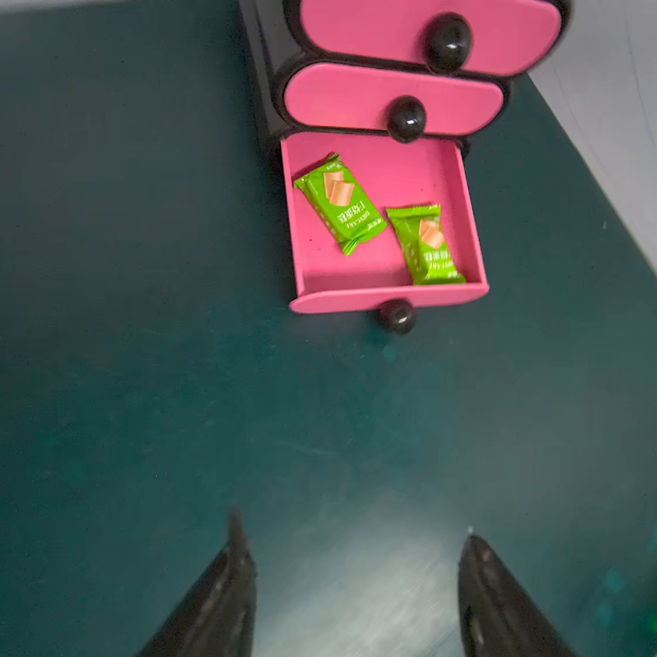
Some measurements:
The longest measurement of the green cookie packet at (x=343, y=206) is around 2.8in.
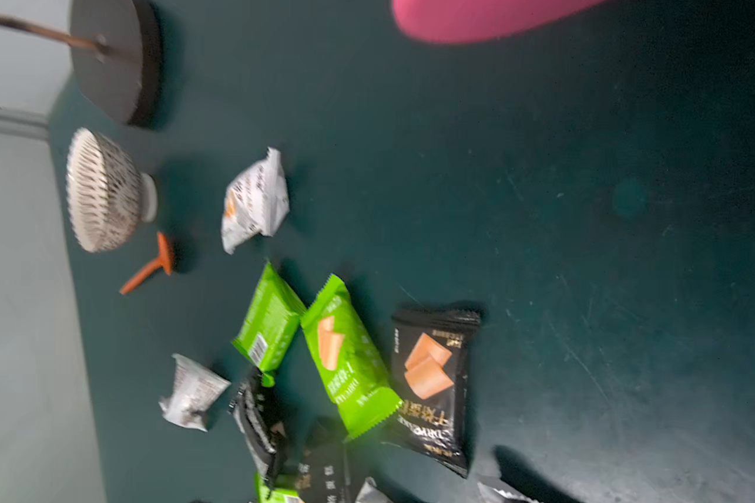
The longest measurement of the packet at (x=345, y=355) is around 3.4in.
